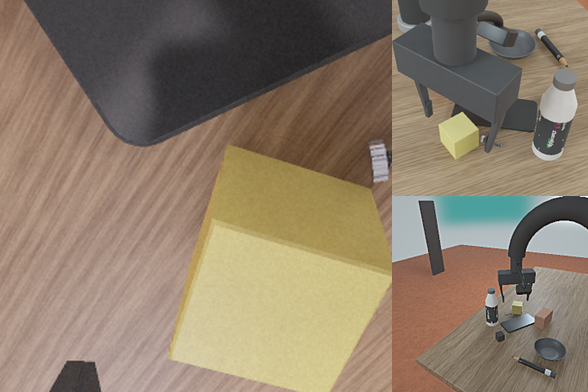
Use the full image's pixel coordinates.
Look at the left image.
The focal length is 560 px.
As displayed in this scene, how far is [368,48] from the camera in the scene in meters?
0.146

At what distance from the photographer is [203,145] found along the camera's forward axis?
16.5 cm

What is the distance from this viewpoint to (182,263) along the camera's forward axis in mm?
186

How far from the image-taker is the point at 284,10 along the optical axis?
0.450 feet

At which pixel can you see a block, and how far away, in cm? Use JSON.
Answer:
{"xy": [282, 275], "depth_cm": 12.9}

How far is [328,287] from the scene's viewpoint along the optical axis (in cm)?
12.9

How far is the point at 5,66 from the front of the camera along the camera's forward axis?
163 millimetres
